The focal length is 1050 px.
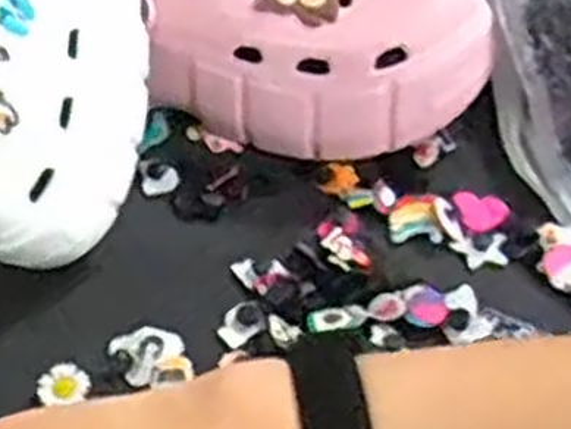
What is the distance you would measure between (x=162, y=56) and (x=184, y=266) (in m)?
0.121

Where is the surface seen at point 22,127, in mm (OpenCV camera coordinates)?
(-122, -41, 482)

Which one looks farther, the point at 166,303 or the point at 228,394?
the point at 166,303

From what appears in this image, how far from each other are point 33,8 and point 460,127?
24.8 centimetres

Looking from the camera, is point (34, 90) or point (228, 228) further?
point (228, 228)

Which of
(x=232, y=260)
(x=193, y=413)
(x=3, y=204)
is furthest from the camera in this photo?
(x=232, y=260)

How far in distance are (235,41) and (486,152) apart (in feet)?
0.501

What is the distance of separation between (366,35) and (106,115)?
137 millimetres

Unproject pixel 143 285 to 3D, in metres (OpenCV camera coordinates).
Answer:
(-0.073, 0.036, 0.532)

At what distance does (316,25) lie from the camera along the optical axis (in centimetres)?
54.2

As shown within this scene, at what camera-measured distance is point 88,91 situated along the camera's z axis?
20.13 inches

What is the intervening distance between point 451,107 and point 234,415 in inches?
10.51

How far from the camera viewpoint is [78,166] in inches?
19.94

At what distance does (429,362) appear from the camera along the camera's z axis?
13.26 inches

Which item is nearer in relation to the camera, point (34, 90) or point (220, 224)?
point (34, 90)

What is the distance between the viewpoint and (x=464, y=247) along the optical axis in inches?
21.59

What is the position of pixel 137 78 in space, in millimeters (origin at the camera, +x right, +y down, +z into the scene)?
(-78, -71, 546)

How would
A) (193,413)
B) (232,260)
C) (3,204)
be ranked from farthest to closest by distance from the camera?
(232,260), (3,204), (193,413)

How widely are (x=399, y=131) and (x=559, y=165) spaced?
8.1 centimetres

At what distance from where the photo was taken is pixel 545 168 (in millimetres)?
555

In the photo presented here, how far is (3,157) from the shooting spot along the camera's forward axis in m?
0.480

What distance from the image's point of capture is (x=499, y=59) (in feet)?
1.877

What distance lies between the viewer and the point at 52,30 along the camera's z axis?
49.4cm
